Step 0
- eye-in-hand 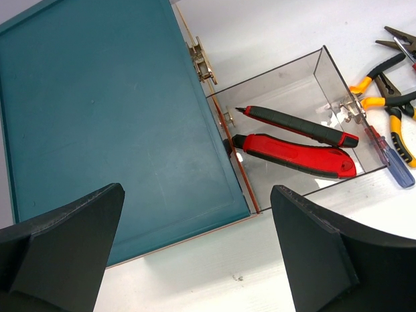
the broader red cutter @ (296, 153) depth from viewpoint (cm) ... 33.4
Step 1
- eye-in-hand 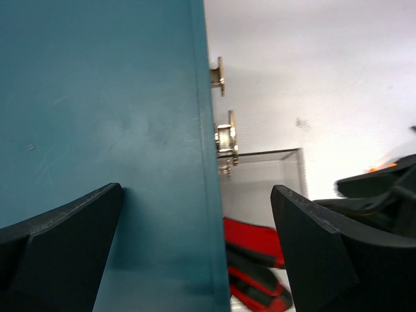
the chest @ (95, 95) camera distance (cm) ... 16.0
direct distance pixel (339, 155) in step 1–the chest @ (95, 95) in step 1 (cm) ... 33.1
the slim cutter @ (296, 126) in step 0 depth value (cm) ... 32.5
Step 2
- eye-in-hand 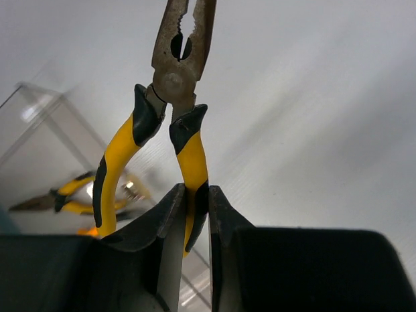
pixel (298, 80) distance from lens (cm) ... 30.5
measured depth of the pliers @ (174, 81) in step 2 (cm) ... 10.7
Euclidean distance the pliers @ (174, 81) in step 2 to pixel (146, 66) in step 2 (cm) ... 23.7
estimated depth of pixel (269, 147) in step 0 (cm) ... 34.4
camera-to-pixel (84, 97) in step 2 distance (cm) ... 33.4
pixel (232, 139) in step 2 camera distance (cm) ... 32.0
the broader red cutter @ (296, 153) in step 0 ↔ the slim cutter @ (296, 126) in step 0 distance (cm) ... 3.4
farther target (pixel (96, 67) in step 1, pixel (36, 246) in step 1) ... pixel (96, 67) in step 1
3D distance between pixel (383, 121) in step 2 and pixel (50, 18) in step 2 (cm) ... 42.4
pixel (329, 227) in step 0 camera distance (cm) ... 8.4
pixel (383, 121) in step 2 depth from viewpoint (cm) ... 30.0
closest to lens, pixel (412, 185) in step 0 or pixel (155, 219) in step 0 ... pixel (155, 219) in step 0
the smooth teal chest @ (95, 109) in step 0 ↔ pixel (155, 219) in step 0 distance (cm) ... 13.4
